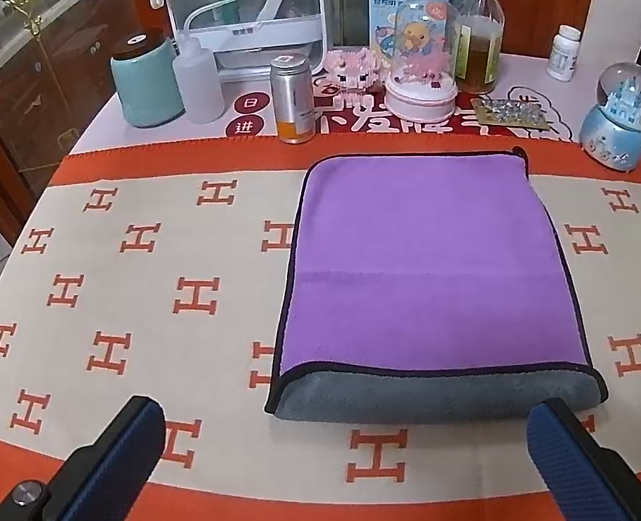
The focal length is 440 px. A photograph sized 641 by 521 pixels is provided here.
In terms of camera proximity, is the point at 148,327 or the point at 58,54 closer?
the point at 148,327

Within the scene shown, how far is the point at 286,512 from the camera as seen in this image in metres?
0.30

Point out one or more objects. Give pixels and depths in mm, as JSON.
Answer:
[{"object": "brown bottle", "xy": [480, 37], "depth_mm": 551}, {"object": "pink domed ornament", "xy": [420, 58], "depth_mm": 548}, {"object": "teal canister", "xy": [147, 83], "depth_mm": 569}, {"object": "metal can", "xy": [293, 97], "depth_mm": 515}]

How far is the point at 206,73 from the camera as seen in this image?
1.865 ft

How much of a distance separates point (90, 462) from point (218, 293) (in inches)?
13.95

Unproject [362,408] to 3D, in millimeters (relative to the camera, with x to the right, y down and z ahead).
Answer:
(32, 117, 330)

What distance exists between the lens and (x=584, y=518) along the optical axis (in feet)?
0.23

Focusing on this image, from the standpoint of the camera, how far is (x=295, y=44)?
620 millimetres

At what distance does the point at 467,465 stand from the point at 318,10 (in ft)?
2.06

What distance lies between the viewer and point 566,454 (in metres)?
0.08

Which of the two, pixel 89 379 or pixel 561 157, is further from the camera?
pixel 561 157

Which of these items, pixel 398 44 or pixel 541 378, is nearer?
pixel 541 378

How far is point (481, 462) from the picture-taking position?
30.7cm

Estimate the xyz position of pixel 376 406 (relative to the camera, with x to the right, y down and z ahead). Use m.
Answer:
(0.044, 0.115, 0.330)

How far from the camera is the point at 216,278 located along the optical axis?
0.44m

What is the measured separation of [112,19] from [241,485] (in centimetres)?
93.6

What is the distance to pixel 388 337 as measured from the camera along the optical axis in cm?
38.0

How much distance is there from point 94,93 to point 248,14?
0.56 m
